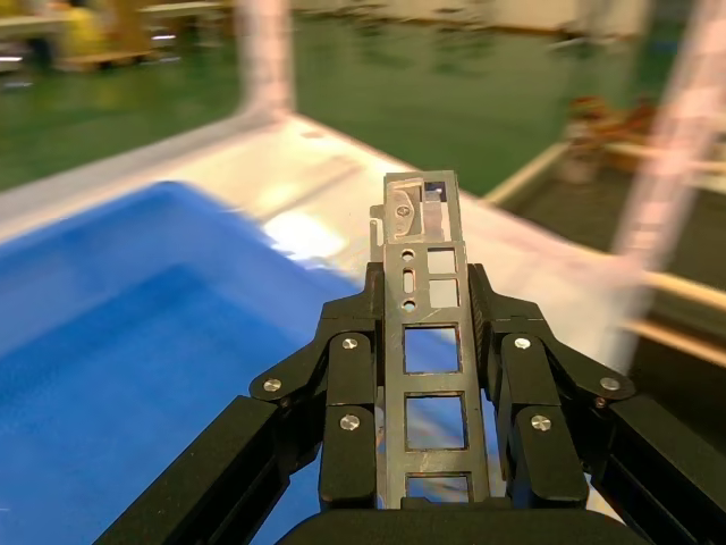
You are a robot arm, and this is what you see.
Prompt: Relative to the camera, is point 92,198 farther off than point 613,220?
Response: No.

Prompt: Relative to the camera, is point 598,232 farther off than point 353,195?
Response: Yes.

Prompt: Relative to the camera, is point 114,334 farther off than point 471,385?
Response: Yes.

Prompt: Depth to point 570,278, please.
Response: 19.4 inches.

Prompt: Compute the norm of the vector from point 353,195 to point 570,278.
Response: 9.9 inches.

